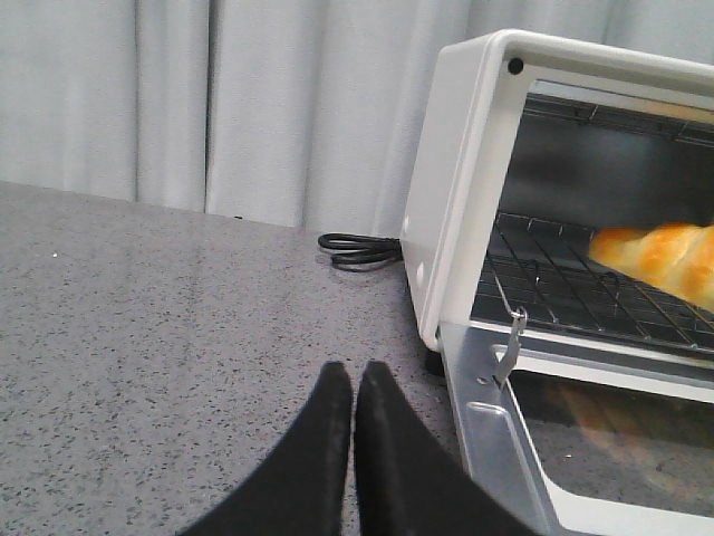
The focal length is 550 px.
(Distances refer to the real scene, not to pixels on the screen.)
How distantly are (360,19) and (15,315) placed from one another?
39.6 cm

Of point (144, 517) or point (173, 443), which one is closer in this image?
point (144, 517)

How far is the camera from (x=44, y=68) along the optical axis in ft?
1.783

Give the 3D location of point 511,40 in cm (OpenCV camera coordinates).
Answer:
(7.3, -9.7, 26.3)

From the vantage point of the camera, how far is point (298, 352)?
0.342 meters

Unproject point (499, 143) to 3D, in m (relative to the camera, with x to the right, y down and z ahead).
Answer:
(0.073, -0.051, 0.282)

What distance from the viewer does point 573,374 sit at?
0.289 m

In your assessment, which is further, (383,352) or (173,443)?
(383,352)

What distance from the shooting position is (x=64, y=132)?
56.3cm

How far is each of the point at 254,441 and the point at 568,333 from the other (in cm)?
19.6

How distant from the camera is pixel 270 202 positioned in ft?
1.924

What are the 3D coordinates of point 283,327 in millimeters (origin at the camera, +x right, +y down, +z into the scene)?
(-50, 57, 372)

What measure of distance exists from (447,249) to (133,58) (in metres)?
0.404

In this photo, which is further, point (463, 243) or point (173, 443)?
point (463, 243)

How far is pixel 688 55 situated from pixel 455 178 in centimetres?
41.1

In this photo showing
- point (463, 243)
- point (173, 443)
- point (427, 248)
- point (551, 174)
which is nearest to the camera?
point (173, 443)

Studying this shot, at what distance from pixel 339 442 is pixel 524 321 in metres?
0.194

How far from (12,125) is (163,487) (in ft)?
1.601

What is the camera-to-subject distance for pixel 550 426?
0.305 m

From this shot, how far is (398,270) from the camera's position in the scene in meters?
0.516

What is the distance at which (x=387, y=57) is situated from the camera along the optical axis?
21.69 inches

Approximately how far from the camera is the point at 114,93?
0.548 meters

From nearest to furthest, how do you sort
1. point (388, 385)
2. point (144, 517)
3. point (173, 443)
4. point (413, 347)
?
point (388, 385), point (144, 517), point (173, 443), point (413, 347)
